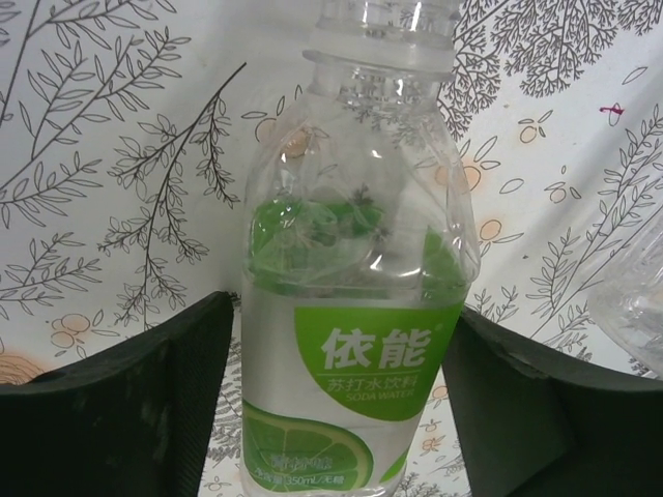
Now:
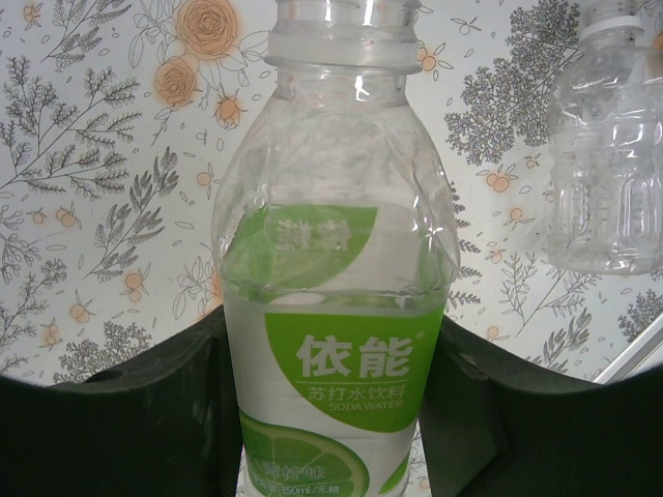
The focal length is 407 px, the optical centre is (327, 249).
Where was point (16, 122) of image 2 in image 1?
out of view
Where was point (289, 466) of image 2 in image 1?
moved
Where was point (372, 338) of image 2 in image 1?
moved
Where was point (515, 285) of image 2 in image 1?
hidden
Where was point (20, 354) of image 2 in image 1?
out of view
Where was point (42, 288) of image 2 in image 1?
out of view
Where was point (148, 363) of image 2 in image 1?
on the gripper
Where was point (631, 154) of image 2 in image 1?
out of view
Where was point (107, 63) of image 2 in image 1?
out of view
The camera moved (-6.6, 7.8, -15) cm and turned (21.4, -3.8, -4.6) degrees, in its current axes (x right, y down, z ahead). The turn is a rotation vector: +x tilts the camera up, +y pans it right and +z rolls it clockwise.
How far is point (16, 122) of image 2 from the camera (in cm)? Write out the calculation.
Match in image 1: out of view, so can't triangulate
Estimated depth ≈ 26.8 cm
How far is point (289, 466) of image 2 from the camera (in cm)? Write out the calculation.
Match in image 1: it moved, so can't triangulate
Estimated depth ≈ 10.9 cm
